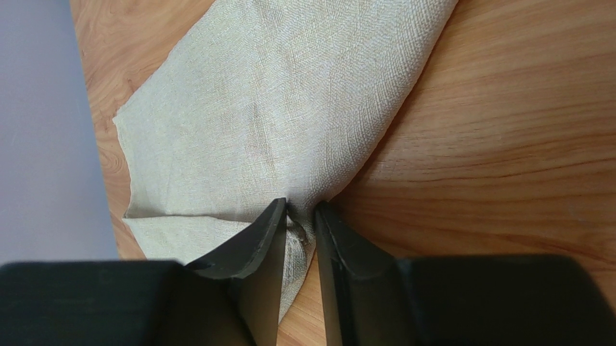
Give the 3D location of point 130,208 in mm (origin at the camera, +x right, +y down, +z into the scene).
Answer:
(-214, 45, 381)

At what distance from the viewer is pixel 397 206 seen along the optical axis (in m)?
0.12

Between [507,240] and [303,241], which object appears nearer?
[507,240]

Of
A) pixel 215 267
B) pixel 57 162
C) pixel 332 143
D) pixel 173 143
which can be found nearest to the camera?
pixel 215 267

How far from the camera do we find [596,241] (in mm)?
79

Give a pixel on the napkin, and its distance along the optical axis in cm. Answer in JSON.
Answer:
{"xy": [275, 108], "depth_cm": 16.1}

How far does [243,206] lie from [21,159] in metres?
0.59

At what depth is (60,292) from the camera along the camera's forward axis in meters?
0.03

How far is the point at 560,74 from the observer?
7.9 cm

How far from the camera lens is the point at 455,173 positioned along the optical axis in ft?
0.34

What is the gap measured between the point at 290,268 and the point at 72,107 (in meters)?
0.64

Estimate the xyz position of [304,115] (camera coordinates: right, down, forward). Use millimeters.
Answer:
(0, -26, 144)

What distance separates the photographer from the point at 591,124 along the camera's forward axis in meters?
0.08

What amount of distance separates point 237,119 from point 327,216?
0.326 ft

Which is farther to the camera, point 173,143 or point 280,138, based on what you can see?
point 173,143

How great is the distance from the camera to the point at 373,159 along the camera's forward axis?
0.412 feet

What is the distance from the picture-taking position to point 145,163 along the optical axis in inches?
13.72

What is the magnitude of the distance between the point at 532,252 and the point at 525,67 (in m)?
0.05
